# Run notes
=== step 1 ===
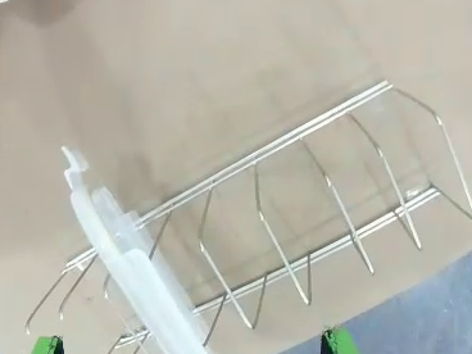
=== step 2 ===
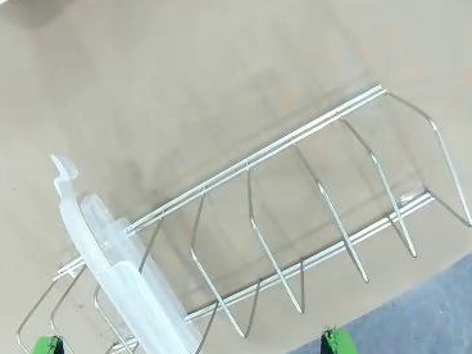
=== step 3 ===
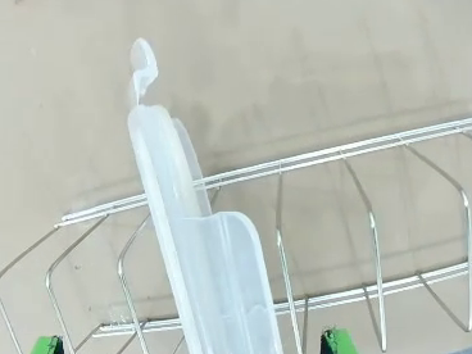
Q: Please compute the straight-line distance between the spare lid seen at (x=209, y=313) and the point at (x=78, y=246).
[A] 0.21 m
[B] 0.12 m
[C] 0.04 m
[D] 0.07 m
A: A
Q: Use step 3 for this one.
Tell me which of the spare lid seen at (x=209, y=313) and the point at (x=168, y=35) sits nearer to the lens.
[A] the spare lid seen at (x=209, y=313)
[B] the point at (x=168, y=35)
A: A
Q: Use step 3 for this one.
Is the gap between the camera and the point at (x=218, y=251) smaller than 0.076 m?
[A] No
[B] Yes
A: A
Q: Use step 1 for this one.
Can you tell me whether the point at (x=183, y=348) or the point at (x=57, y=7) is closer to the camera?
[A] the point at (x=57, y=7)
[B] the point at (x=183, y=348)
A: B
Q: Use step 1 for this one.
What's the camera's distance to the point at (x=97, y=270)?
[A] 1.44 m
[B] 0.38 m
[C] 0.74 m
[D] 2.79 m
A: B
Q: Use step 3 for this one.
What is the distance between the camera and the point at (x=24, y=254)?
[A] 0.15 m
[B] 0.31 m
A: B
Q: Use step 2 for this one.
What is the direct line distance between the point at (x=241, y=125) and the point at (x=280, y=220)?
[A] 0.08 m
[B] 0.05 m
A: A
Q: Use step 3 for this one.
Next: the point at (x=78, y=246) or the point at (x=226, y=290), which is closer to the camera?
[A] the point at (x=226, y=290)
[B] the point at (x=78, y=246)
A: A
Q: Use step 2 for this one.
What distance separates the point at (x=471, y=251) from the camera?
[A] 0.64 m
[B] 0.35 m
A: B
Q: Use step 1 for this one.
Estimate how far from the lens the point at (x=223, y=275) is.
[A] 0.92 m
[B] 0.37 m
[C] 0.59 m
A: B
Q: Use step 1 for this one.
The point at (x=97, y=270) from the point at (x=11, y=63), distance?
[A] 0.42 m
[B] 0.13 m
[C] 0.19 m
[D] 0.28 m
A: C
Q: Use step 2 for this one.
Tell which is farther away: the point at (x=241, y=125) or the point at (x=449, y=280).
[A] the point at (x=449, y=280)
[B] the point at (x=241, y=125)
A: A
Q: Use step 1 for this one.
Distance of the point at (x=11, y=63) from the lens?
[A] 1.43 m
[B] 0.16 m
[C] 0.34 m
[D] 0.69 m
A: C
